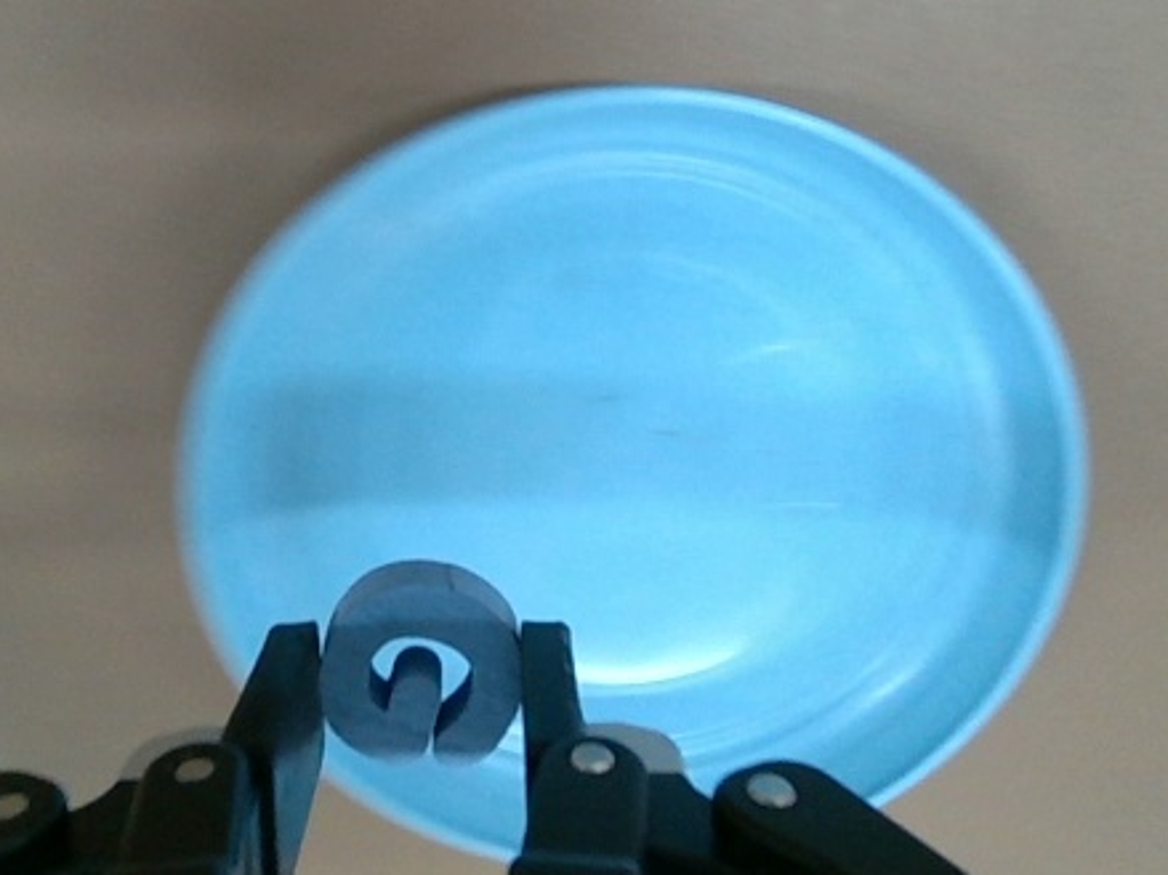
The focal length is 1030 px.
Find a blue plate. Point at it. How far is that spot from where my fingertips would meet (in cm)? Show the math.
Where the fingertips would meet: pixel (417, 679), depth: about 16.4 cm
Blue plate: pixel (671, 360), depth: about 23.8 cm
Ahead = object depth - fingertip depth = 23.8 - 16.4 = 7.4 cm
Right of the fingertips: about 5.4 cm
Down from the fingertips: about -4.7 cm
Total distance = sqrt(ahead^2 + right^2 + down^2) = sqrt(7.4^2 + 5.4^2 + (-4.7)^2) = 10.3 cm
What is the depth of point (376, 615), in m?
0.145
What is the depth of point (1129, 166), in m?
0.222
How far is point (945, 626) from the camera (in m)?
0.245
